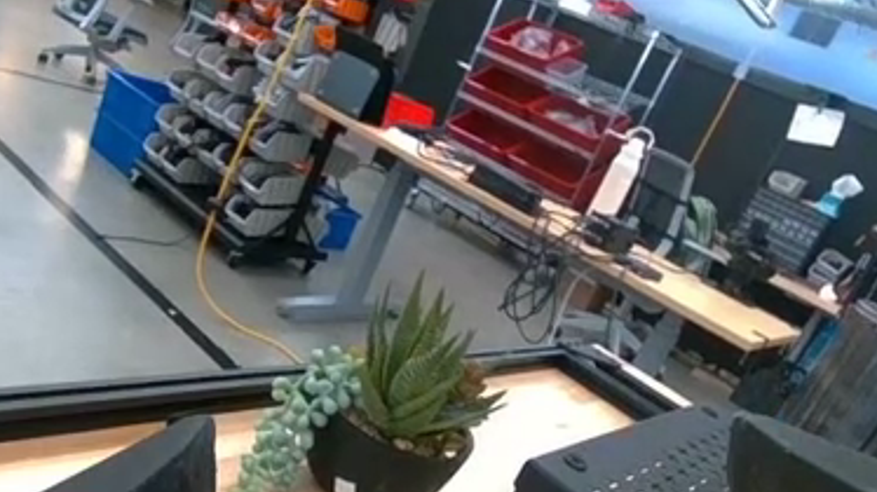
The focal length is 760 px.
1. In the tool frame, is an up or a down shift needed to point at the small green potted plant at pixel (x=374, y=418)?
In the end effector's frame, the vertical direction toward the small green potted plant at pixel (x=374, y=418) is down.
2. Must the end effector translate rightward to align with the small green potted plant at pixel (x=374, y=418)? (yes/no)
no
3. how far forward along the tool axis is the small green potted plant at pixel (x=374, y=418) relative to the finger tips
In the gripper's forward direction, the gap from the tips to the small green potted plant at pixel (x=374, y=418) measures 27.6 cm.
